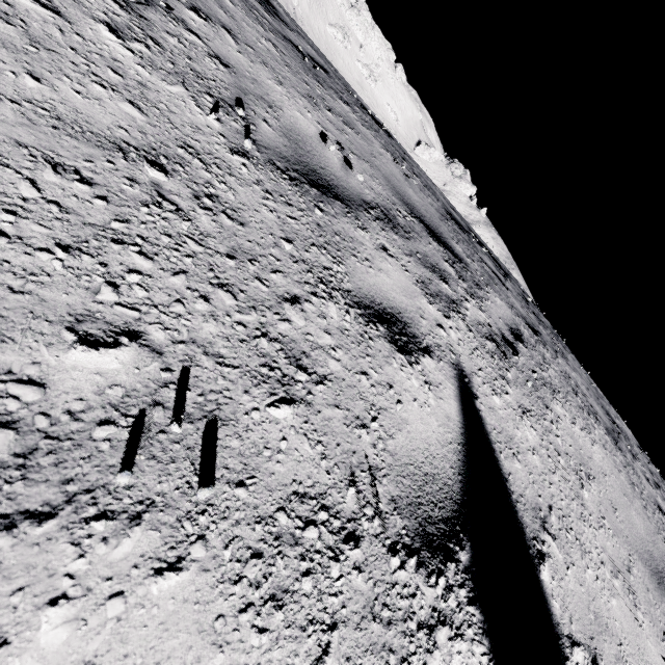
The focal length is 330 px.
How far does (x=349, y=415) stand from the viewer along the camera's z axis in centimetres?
141

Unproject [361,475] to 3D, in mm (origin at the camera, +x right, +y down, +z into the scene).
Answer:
(112, 558, 1298)

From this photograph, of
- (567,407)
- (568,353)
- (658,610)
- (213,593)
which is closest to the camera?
(213,593)

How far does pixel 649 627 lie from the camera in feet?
7.72

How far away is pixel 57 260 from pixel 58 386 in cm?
39

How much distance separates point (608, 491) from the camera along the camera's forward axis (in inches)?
125

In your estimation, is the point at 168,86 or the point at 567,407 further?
the point at 567,407

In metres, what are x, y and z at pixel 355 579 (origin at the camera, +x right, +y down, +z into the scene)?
(0.08, 0.80, 1.08)

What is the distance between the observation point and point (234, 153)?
5.93 ft

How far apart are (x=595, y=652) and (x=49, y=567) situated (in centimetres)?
257

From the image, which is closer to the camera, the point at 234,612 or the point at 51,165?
the point at 234,612

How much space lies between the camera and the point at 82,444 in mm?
794

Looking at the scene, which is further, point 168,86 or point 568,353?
point 568,353

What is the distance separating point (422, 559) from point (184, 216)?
1660 mm

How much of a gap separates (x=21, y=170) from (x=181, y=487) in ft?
3.50

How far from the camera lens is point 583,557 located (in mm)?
2193

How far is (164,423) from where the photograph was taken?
3.06 ft

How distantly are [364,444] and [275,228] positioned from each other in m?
1.14

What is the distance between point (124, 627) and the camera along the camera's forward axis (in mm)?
694

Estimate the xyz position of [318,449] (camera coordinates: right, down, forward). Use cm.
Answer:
(-5, 43, 123)

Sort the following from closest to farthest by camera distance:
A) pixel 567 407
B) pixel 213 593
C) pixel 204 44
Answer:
pixel 213 593 → pixel 204 44 → pixel 567 407

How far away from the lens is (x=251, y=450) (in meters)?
1.06

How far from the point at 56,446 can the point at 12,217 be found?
67 centimetres
